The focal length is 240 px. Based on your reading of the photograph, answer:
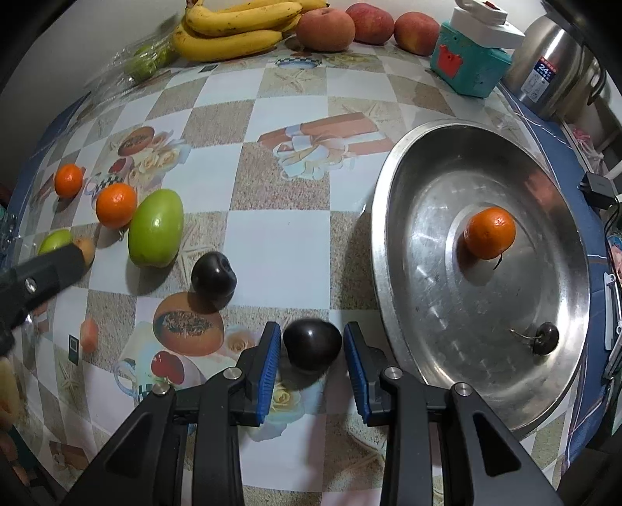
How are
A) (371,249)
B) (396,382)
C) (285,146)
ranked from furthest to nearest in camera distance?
(285,146) → (371,249) → (396,382)

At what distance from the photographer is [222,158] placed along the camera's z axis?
159 millimetres

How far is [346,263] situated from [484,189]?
138mm

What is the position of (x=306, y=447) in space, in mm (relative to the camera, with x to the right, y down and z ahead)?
(-2, 105, 111)

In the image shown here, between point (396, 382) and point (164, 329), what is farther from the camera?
point (164, 329)

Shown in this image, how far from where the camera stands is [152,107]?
183mm

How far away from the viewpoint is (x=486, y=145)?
5.43 inches

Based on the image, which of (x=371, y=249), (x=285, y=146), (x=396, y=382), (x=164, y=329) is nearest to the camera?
(x=396, y=382)

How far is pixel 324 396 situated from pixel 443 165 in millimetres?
178

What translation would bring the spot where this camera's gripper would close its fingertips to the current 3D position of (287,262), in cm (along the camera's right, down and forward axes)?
(-1.4, -3.9, 1.0)

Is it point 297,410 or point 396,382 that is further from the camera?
point 297,410

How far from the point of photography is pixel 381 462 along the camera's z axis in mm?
106

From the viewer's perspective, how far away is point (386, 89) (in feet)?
0.586

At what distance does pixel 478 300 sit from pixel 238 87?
279 millimetres

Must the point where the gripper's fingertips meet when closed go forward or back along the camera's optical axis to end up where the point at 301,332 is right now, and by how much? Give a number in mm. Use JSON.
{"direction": "back", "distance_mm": 20}

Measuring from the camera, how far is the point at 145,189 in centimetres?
15.6

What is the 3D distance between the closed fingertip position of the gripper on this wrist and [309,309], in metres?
0.014

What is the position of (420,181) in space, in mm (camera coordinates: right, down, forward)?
(76, -59, 145)

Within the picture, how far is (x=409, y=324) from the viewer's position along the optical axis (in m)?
0.127

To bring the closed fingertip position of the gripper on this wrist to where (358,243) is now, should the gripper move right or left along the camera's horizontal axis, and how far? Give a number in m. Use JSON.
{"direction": "right", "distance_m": 0.028}

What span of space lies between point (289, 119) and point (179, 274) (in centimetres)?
14.5

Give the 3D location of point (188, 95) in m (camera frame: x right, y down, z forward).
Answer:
(-0.131, -0.186, 0.183)

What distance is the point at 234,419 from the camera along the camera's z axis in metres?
0.061

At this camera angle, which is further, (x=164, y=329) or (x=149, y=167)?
(x=149, y=167)

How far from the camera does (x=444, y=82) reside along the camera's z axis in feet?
0.633

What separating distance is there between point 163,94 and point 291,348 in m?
0.307

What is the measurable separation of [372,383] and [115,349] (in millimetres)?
171
